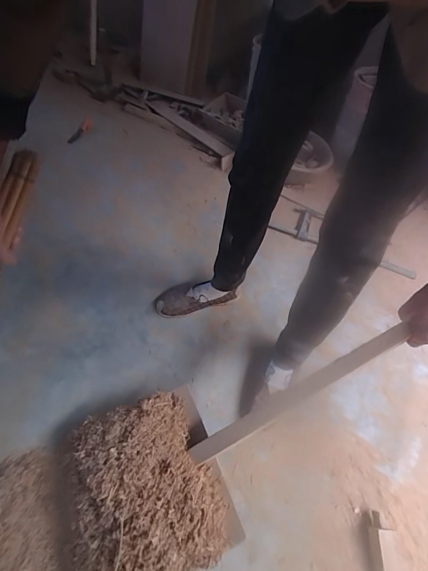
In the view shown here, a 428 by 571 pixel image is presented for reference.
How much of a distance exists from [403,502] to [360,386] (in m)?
0.248

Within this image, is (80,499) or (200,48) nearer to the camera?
(80,499)

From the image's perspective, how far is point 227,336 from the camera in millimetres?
894

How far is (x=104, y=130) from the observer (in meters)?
1.520

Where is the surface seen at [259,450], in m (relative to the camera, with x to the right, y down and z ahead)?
(0.102, 0.364, 0.716)

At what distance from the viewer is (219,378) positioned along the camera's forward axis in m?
0.827

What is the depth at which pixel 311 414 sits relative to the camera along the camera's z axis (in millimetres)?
756

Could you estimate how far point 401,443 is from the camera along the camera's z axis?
30.60 inches

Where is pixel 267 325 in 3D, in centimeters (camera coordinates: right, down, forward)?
(15.8, 12.0, 95.6)

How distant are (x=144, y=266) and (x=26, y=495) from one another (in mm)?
641

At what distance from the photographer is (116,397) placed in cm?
78.2

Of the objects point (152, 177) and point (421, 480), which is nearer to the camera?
point (421, 480)

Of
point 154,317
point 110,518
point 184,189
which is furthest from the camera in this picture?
point 184,189

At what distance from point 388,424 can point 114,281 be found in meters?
0.837

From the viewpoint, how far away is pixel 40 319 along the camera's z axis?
867 mm

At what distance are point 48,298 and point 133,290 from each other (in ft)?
0.769

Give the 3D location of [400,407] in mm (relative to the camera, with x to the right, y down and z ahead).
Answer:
(475, 311, 823)

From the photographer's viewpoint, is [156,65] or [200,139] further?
[156,65]

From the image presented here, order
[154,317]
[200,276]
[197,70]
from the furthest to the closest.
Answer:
1. [197,70]
2. [200,276]
3. [154,317]

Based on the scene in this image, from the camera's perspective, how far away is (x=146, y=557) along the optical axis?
51.7cm

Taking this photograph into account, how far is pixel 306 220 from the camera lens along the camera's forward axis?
120.2 cm

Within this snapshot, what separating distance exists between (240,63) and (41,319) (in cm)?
159.2

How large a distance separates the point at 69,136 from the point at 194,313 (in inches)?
41.90
